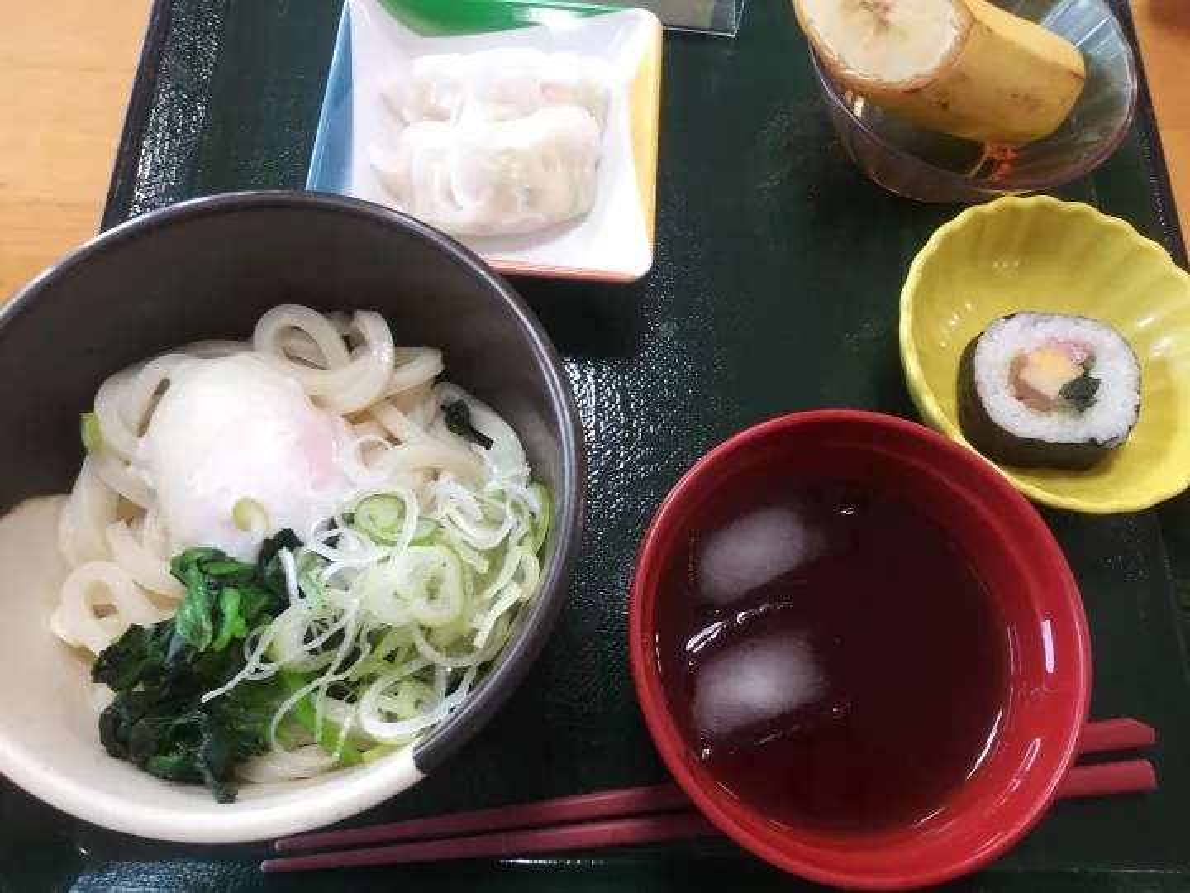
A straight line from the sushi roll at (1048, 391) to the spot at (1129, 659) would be 8 cm long.
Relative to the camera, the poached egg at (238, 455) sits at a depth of 33 cm.
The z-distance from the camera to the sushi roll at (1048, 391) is 40 cm.
